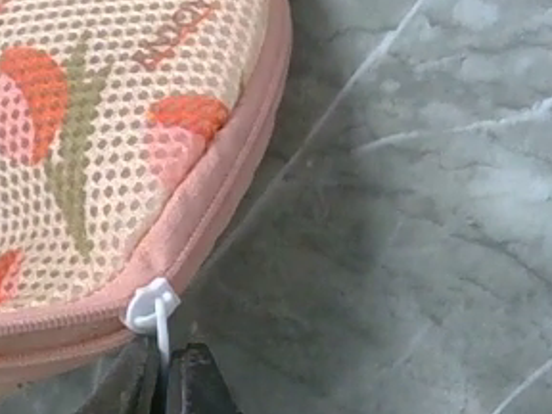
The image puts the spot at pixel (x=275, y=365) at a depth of 203 mm.
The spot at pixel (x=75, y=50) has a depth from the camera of 181 mm.
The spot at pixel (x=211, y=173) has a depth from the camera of 164 mm.
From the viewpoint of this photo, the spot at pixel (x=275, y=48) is 176 mm away.
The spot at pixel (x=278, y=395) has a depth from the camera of 202 mm.
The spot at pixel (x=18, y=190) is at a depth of 175 mm.
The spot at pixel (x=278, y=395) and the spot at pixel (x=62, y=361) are 63 mm apart.
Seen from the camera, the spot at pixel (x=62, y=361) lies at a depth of 158 mm.
